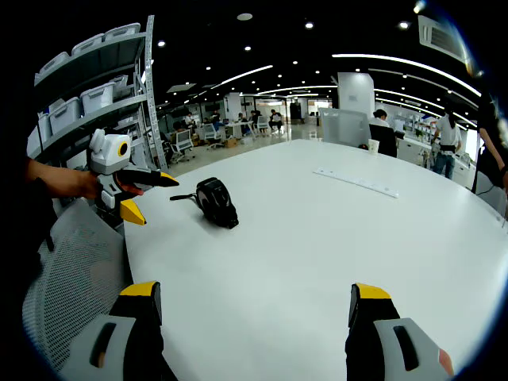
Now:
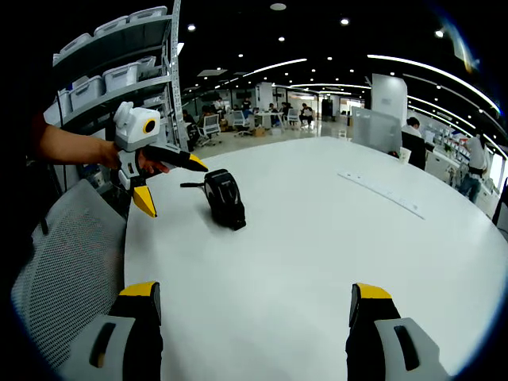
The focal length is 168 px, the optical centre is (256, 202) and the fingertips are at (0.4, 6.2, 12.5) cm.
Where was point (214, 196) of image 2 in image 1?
[208, 201]
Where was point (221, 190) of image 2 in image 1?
[214, 195]
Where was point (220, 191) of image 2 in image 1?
[213, 196]
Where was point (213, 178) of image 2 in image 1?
[206, 185]
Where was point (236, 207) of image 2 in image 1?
[229, 209]
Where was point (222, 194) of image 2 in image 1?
[216, 198]
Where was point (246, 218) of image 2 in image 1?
[238, 217]
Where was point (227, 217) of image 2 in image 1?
[221, 219]
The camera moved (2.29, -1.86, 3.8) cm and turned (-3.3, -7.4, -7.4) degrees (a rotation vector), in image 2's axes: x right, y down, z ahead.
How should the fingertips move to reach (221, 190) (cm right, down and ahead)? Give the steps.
Match in image 1: (214, 195)
Lens distortion: small
With the camera's turn undone = (214, 195) rotated by (3.3, 7.4, 7.4) degrees = (238, 182)
Parallax in x = 238 - 221 = 17 px
Pixels from centre = 238 - 256 = -18 px
Depth = (focal length × move right - pixels from centre × move ahead) / parallax = (168 × 2.29 - (-18) × 3.8) / 17 = (384.72 - (-68.4)) / 17 = 453.12 / 17 = 26.7 cm
Right of the camera ≈ -5.7 cm
Down from the camera ≈ -1.9 cm
Offset = (right, down, depth) - fingertips = (-5.7, -1.9, 26.7) - (0.4, 6.2, 12.5) = (-6.1, -8.1, 14.2) cm
Is that point where the fingertips would close? no
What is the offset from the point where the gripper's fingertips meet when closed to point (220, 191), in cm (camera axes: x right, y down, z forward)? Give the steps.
Match in image 1: (213, 196)
Lens distortion: small
With the camera's turn undone = (213, 196) rotated by (3.3, 7.4, 7.4) degrees = (237, 183)
Parallax in x = 237 - 220 = 17 px
Pixels from centre = 237 - 256 = -19 px
Depth = (focal length × move right - pixels from centre × move ahead) / parallax = (168 × 2.29 - (-19) × 3.8) / 17 = (384.72 - (-72.2)) / 17 = 456.92 / 17 = 26.9 cm
Right of the camera = (x - centre x) × depth / focal length = (220 - 256) × 26.9 / 168 = -5.8 cm
Down from the camera = (y - centre y) × depth / focal length = (191 - 202) × 26.9 / 168 = -1.8 cm
Offset = (right, down, depth) - fingertips = (-5.8, -1.8, 26.9) - (0.4, 6.2, 12.5) = (-6.2, -8.0, 14.4) cm
Is that point where the fingertips would close? no
